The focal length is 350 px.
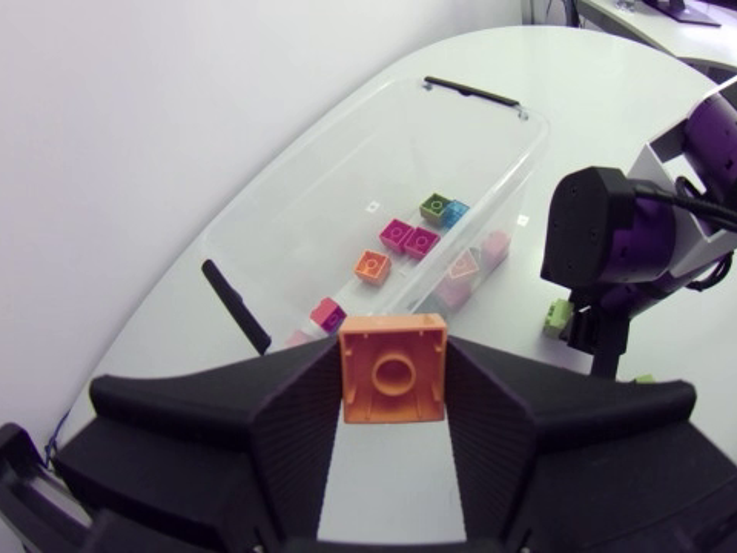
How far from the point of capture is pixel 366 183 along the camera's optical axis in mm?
374

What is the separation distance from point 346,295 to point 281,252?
109 millimetres

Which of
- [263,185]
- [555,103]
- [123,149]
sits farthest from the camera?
[555,103]

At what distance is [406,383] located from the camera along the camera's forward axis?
9.7 cm

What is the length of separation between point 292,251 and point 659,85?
78.5cm

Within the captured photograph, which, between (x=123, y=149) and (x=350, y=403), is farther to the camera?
(x=123, y=149)

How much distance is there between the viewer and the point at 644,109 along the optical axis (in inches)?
17.10

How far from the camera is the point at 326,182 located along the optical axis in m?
0.34

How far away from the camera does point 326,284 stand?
1.343 ft

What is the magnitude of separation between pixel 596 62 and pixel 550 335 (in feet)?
2.13

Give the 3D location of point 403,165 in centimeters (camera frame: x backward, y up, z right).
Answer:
(-39.5, 13.1, 4.0)

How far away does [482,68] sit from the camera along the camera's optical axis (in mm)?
607

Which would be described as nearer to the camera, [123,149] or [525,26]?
[123,149]

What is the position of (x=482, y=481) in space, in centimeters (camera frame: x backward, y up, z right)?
(-6.1, -4.3, 2.3)

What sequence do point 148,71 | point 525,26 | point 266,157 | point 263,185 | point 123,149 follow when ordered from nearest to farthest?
point 263,185, point 148,71, point 123,149, point 266,157, point 525,26

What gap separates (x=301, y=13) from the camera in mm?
504

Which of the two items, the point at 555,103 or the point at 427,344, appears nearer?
the point at 427,344

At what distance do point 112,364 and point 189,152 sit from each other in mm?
400

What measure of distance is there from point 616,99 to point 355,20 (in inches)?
21.87

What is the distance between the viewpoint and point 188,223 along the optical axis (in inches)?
22.22

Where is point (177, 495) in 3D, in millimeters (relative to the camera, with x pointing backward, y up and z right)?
(-33, -29, -25)

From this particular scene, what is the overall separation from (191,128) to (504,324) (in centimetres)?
54.6

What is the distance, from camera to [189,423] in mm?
40
